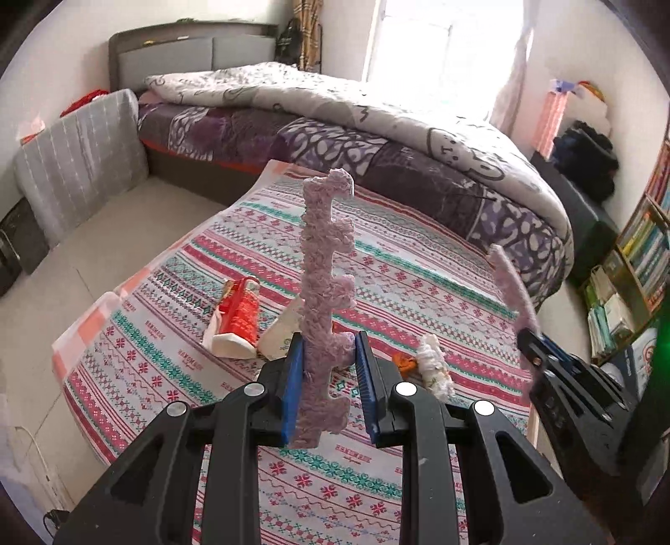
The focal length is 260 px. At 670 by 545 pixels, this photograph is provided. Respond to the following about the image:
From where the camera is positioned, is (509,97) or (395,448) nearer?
(395,448)

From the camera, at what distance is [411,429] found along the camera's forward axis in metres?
0.062

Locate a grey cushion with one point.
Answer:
(80, 164)

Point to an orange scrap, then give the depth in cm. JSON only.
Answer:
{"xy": [404, 361], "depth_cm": 28.9}

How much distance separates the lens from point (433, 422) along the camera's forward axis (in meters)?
0.061

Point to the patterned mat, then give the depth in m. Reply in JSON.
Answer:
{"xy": [419, 289], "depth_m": 0.379}

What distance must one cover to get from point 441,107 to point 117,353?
173.4 centimetres

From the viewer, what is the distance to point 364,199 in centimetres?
52.9

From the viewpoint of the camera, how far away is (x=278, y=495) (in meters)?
0.183

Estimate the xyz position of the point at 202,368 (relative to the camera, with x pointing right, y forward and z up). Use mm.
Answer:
(-149, 262, -105)

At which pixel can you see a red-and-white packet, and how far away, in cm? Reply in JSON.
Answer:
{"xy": [239, 312], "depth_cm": 27.3}

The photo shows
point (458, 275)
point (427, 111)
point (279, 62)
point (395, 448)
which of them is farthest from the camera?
point (279, 62)

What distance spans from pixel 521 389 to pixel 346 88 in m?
1.500

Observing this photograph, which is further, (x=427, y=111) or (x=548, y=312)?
(x=427, y=111)

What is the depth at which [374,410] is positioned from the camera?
7.2 cm

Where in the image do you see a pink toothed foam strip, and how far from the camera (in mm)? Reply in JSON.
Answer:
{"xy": [325, 268], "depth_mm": 123}

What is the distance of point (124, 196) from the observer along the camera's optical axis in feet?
2.999

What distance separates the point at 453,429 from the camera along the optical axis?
0.063 meters

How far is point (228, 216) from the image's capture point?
1.434ft

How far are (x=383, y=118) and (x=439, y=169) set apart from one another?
204 mm

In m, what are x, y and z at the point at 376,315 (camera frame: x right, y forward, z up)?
(0.062, 0.344, -0.051)

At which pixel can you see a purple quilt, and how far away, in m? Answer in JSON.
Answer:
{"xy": [333, 144], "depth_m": 0.567}

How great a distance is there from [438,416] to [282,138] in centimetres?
68.9
